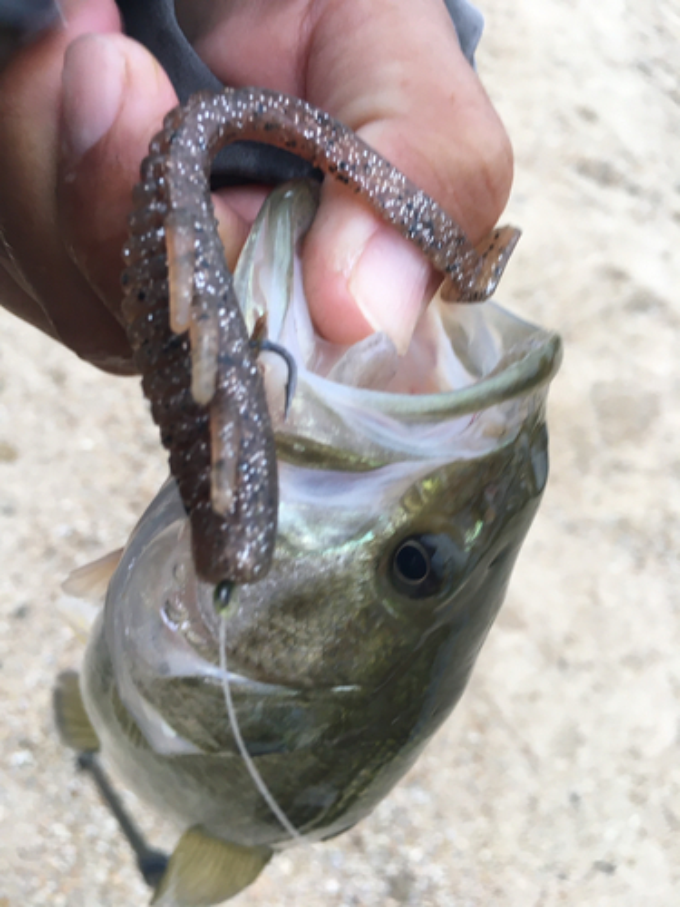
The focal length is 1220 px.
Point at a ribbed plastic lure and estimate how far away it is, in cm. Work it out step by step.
Position in the image: (211, 314)
Endpoints: (200, 575), (298, 100)
Apparent size = sqrt((298 - 200)^2 + (575 - 100)^2) = 485 px
Physical size: about 7.2 cm
Depth = focal length * physical size / apparent size = 1220 * 7.2 / 485 = 18.1 cm
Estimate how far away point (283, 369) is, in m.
0.195
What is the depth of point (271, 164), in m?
0.251
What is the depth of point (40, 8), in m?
0.229
